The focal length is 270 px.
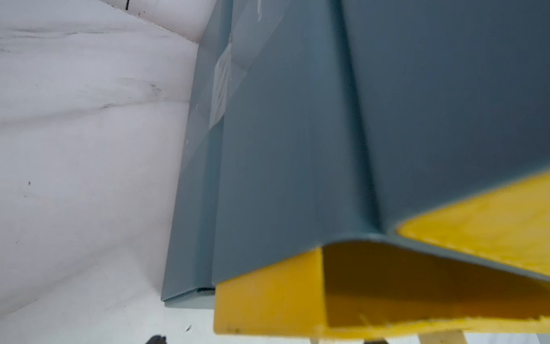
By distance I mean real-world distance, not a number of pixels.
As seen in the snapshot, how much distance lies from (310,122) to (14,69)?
0.191 metres

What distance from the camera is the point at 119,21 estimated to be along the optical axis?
213mm

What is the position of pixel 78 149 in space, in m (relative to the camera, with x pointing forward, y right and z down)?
(0.159, -0.121, -0.013)

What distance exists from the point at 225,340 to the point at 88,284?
0.286 feet

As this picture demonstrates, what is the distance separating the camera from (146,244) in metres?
0.161

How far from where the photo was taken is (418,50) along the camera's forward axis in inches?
2.36

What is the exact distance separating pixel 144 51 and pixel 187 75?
0.037m

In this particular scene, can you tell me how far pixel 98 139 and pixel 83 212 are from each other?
1.85 inches

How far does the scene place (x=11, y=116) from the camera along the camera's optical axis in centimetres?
14.5

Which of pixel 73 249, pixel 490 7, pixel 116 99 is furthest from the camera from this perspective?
pixel 116 99

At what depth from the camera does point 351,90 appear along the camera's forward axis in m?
0.072

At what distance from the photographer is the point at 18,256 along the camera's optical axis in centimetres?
12.3

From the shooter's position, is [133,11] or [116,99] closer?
[116,99]

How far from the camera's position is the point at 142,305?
14.7 centimetres

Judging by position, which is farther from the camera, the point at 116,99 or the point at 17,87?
the point at 116,99

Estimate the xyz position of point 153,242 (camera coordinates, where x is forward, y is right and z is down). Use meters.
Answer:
(0.164, -0.077, 0.042)

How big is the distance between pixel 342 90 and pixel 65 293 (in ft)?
0.518

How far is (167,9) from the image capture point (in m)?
0.234

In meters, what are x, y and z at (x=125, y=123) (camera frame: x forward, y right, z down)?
(0.184, -0.104, -0.031)

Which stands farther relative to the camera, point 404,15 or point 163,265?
point 163,265

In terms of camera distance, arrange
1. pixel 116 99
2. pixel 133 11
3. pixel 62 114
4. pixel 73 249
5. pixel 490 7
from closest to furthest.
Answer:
pixel 490 7, pixel 73 249, pixel 62 114, pixel 116 99, pixel 133 11

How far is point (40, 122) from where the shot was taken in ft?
0.500

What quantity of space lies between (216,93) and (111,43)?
10.9 cm
